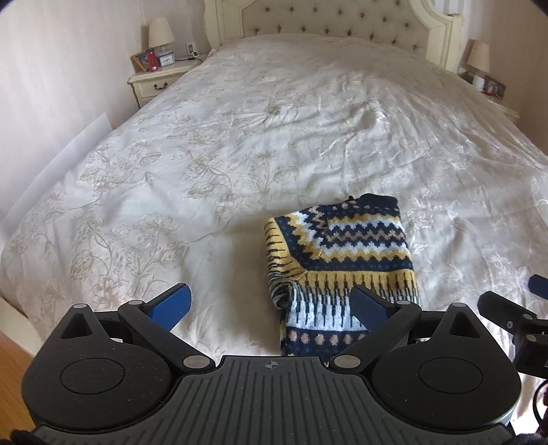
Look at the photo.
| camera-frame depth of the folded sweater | 33 cm |
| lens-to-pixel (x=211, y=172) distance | 51 cm |
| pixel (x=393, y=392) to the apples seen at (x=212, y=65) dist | no apples in this image |
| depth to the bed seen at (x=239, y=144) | 57 cm |
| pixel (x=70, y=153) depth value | 107 cm |
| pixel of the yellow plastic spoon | can't see any yellow plastic spoon |
